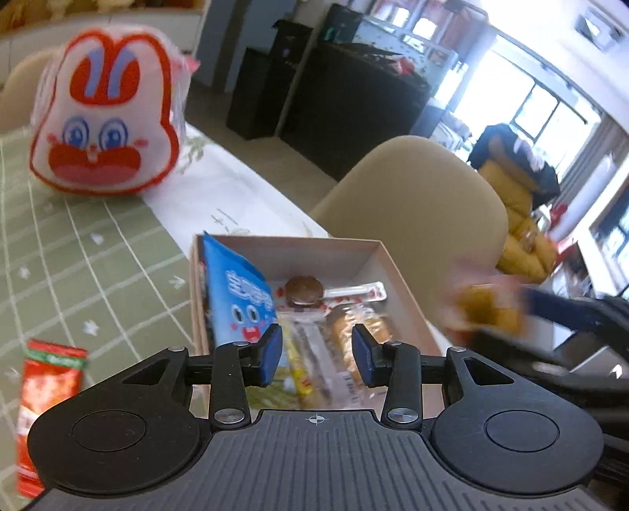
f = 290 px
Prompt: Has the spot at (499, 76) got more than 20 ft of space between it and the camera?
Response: no

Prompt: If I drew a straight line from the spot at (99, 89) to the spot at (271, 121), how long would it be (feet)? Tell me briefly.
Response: 7.3 ft or so.

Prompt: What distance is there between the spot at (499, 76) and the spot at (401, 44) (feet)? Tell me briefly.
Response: Somewhere around 9.5 ft.

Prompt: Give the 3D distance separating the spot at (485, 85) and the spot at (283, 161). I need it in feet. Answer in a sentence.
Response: That's roughly 11.7 ft.

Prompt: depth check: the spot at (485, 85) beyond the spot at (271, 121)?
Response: yes

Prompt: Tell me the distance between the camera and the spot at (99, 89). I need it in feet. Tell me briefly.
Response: Maybe 0.7 ft.

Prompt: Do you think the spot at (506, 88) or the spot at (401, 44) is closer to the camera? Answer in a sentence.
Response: The spot at (401, 44) sits closer.

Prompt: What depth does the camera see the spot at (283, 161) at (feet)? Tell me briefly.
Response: 7.0 ft.

